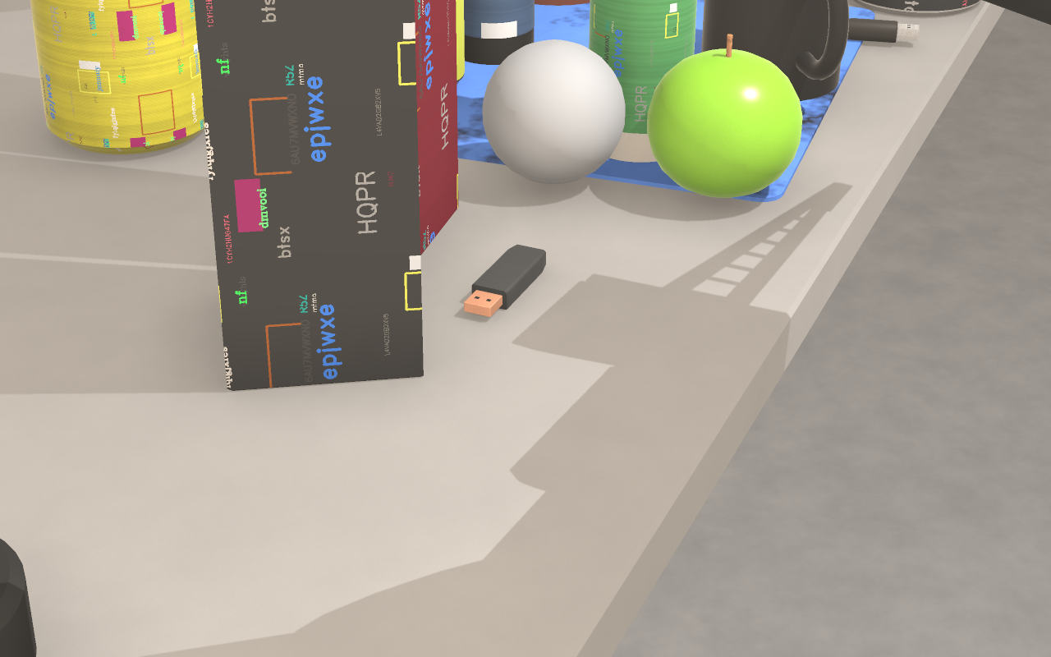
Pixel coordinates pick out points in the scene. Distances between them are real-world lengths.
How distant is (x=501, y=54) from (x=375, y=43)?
359 millimetres

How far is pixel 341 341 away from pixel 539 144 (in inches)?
6.81

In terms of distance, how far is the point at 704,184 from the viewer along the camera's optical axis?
0.827m

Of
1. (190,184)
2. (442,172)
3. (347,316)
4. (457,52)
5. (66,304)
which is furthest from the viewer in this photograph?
(457,52)

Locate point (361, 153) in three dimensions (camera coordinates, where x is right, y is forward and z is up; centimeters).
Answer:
(-5.9, 66.1, 6.3)

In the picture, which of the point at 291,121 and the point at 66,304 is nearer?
the point at 291,121

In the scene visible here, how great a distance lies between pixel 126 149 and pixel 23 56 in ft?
0.542

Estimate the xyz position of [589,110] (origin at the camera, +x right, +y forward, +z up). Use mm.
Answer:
(29, 823, 98)

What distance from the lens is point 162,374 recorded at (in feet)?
2.335

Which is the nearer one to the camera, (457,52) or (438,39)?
(438,39)

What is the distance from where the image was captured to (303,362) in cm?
69.9

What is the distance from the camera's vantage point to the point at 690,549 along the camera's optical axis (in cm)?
186.0

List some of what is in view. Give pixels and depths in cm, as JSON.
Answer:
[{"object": "plug", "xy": [881, 30], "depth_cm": 102.5}, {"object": "USB stick", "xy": [506, 280], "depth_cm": 76.2}]

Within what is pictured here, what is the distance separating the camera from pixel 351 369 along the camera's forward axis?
2.311 feet

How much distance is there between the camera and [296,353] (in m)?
0.697

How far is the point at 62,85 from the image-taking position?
874 millimetres

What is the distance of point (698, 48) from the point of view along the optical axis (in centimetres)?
102.1

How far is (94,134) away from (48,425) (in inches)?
9.47
